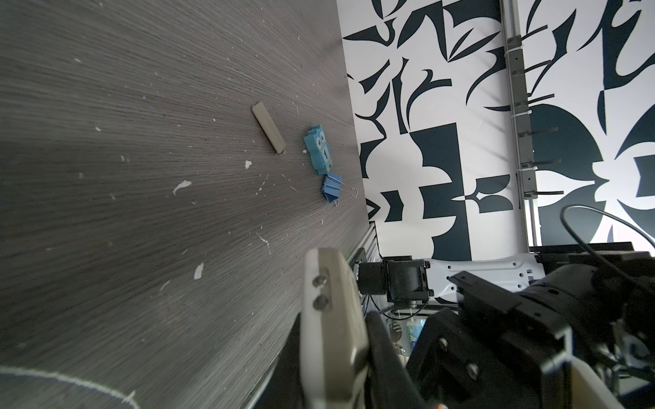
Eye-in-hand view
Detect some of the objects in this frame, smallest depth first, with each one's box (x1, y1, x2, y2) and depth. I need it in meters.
beige rectangular block: [252, 102, 286, 154]; 0.267 m
blue plastic block: [304, 125, 332, 175]; 0.365 m
blue plastic block: [321, 172, 342, 203]; 0.412 m

